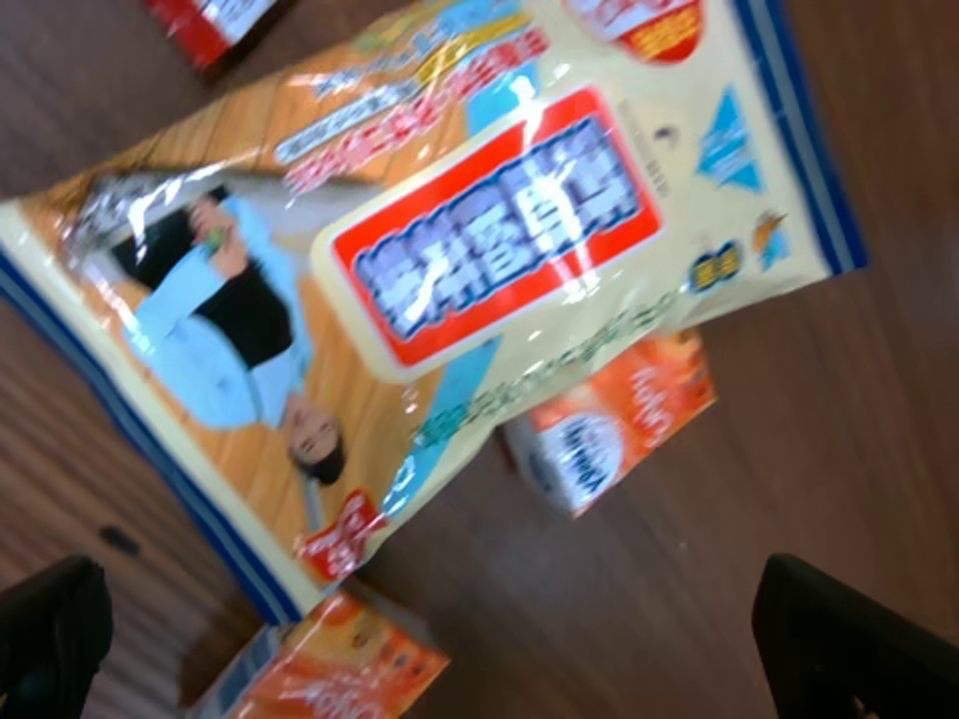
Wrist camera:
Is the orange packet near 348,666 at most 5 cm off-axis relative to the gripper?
No.
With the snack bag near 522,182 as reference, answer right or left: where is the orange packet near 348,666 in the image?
left
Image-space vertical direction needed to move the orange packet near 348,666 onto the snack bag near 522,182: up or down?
up
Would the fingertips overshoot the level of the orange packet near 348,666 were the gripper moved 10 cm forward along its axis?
Yes.
